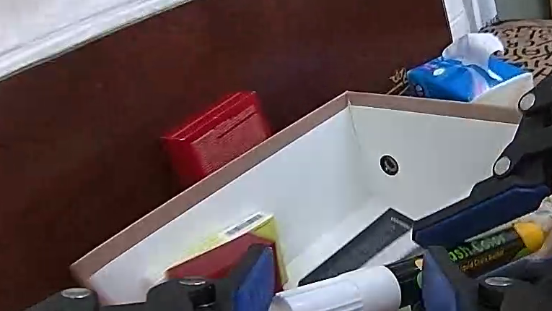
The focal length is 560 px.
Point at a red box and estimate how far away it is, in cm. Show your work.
Position in the image: (218, 135)
Opposite edges: (170, 164), (260, 108)
Size in the image = √((260 - 170)² + (164 - 108)²) = 106 px
Real size ≈ 9.1 cm
Depth = focal length × real size / size in the image = 560 × 9.1 / 106 = 48.1 cm
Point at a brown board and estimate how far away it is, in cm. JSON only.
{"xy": [117, 99], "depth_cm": 40.9}
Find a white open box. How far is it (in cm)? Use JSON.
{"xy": [334, 164], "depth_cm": 44.4}
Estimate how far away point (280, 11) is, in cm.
52.5
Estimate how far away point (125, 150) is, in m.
0.42
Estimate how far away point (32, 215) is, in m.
0.36
